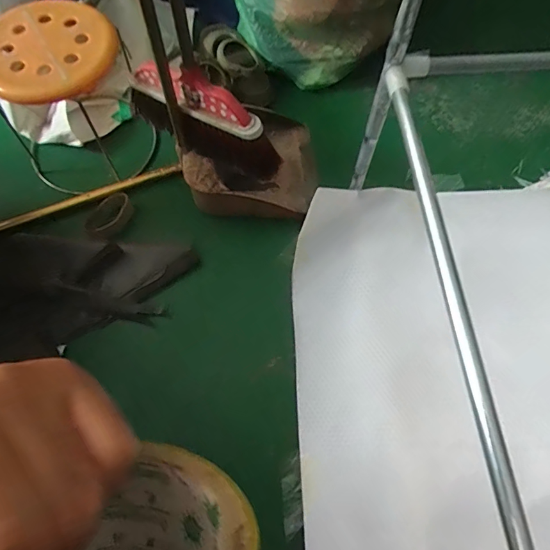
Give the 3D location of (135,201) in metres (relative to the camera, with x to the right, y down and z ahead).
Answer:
(-0.285, -0.150, 0.852)

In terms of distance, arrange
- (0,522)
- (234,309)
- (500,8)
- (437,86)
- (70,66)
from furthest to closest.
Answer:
1. (500,8)
2. (437,86)
3. (234,309)
4. (70,66)
5. (0,522)

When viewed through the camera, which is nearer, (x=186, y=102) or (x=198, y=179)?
(x=186, y=102)

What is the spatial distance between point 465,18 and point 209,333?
1.393 m

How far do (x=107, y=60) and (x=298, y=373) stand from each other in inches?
24.65

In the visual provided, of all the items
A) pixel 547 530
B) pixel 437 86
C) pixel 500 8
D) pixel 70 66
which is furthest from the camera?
pixel 500 8

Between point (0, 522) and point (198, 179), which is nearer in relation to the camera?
point (0, 522)

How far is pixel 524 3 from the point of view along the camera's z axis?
144.3 cm

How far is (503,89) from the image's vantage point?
3.407ft

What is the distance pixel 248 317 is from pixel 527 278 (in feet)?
1.843

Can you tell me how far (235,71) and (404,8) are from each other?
2.562 ft

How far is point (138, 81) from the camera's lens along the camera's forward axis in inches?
29.62

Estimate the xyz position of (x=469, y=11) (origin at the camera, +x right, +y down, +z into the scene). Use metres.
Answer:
(0.644, -0.879, 1.438)

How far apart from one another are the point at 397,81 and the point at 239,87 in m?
0.774

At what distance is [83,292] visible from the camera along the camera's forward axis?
767mm

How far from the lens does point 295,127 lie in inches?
37.55

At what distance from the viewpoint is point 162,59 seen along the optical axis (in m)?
0.664

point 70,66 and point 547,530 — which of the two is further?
point 70,66

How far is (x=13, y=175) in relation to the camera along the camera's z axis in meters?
0.904

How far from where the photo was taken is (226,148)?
787 millimetres

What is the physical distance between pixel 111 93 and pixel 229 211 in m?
0.431

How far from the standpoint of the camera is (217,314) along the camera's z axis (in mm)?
863

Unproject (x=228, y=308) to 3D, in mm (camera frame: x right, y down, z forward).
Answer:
(-96, 69, 869)
